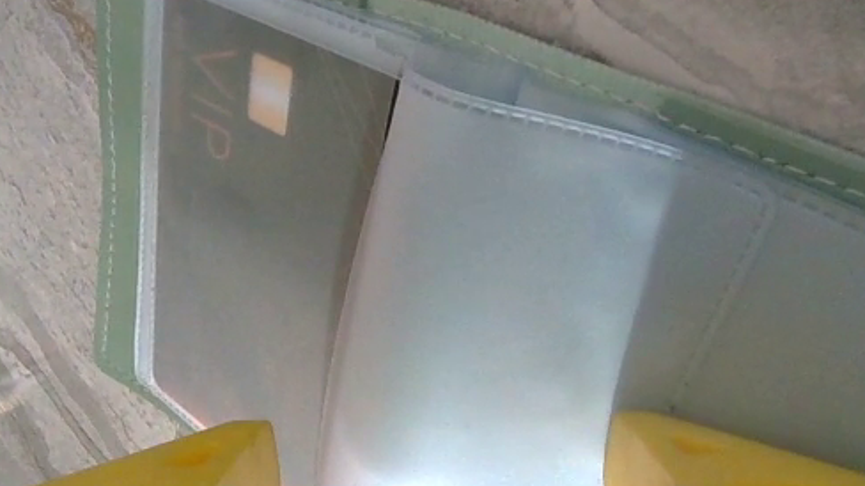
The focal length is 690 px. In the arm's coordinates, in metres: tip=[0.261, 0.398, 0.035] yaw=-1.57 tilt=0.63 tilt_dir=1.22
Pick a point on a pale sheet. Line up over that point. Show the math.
Pale sheet: pixel (488, 293)
Spot straight below the gripper: (471, 424)
Offset right in the image ≈ 0.004 m
Offset up in the image ≈ 0.021 m
Image right, in the arm's axes = (cos(yaw), sin(yaw)) = (cos(-1.57), sin(-1.57)) = (0.001, -1.000)
Image up, in the arm's axes = (-sin(yaw), cos(yaw)) = (1.000, 0.001)
Move = offset right × image right + offset up × image up = 0.004 × (0.001, -1.000) + 0.021 × (1.000, 0.001) = (0.021, -0.004) m
Goal = tip + move = (0.261, 0.398) + (0.021, -0.004) = (0.282, 0.394) m
Distance to move = √(0.021² + (-0.004)²) = 0.021 m
Lined up to begin with (within 0.02 m)? 0.021 ≥ 0.02, so no
